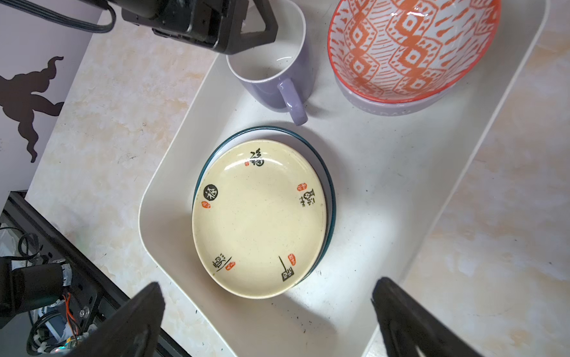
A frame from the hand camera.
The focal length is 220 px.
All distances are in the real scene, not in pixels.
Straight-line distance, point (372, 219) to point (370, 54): 16.1 centimetres.
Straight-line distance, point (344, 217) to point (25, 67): 73.3 centimetres.
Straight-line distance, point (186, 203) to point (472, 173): 33.7 centimetres.
